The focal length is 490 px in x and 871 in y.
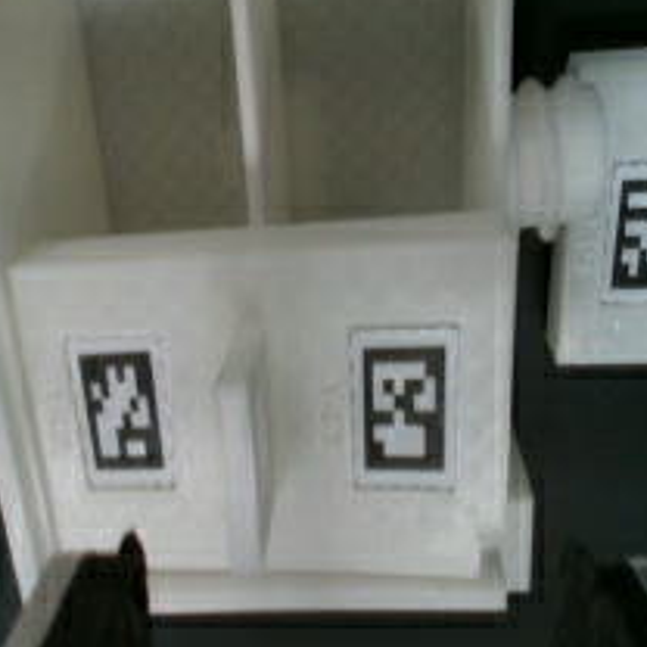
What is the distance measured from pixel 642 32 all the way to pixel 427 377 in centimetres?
9.6

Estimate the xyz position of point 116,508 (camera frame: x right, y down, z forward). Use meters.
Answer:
(-0.058, 0.029, 0.139)

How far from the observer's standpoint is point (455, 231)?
113mm

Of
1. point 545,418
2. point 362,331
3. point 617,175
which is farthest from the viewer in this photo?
point 545,418

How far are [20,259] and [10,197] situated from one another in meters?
0.011

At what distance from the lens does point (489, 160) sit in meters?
0.119

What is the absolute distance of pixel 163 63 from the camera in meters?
0.163

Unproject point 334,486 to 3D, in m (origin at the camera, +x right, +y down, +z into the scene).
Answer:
(0.003, 0.024, 0.129)

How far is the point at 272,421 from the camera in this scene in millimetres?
126

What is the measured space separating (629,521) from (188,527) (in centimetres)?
16.2

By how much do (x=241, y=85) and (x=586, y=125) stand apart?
86 mm

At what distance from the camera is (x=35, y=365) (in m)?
0.131

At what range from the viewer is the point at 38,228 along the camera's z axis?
0.462 ft

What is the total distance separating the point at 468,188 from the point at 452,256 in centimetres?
4.5

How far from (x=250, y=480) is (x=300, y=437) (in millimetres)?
19

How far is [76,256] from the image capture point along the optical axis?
0.413ft

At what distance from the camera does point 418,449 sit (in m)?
0.124

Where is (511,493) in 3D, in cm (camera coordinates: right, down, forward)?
(6.0, 3.0, 15.6)

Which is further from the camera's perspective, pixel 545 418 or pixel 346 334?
pixel 545 418

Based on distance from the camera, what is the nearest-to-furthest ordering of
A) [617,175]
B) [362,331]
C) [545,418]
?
[362,331], [617,175], [545,418]

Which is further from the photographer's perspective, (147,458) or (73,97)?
(73,97)

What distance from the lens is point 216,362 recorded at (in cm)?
12.5

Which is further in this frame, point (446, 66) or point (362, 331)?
point (446, 66)
